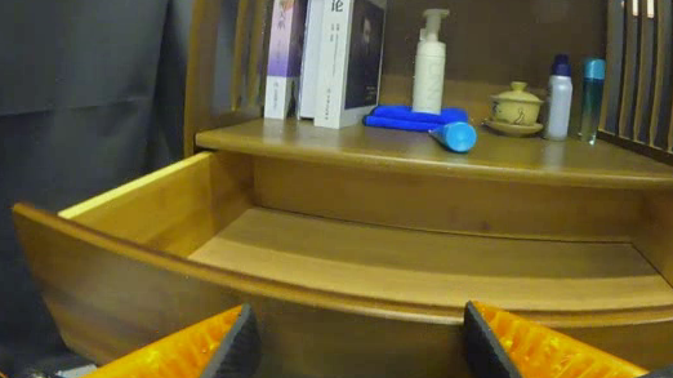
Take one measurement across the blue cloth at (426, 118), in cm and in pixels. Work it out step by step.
True size ≈ 14.3 cm
Opposite edges: (365, 117), (467, 120)
Size in the image = sqrt((467 - 365)^2 + (120 - 117)^2) = 102 px
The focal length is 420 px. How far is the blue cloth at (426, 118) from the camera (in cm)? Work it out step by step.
Distance = focal length * true size / size in the image = 420 * 14.3 / 102 = 58.9 cm
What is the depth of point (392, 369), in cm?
14.9
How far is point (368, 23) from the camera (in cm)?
57.3
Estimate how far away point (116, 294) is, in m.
0.174
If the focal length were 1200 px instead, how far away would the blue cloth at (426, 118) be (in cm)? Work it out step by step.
Distance = focal length * true size / size in the image = 1200 * 14.3 / 102 = 168.2 cm
